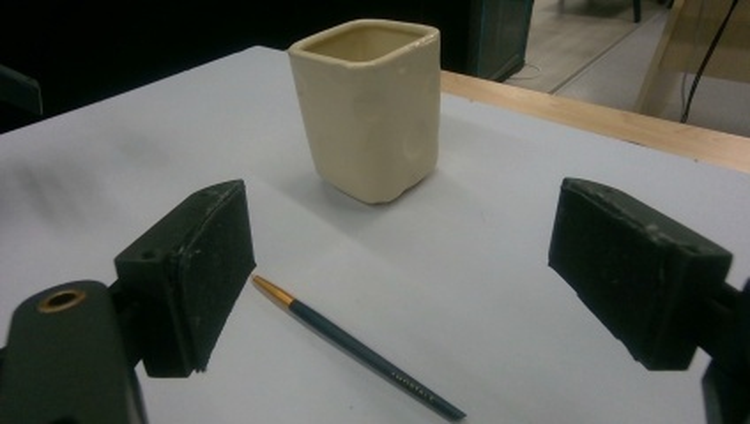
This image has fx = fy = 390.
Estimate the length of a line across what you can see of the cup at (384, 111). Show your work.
True size ≈ 9.7 cm
Edges: (301, 111), (439, 111)
Size in pixels = 439 - 301 = 138 px
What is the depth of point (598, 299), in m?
0.08
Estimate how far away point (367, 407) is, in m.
0.18
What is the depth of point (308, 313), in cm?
21.3
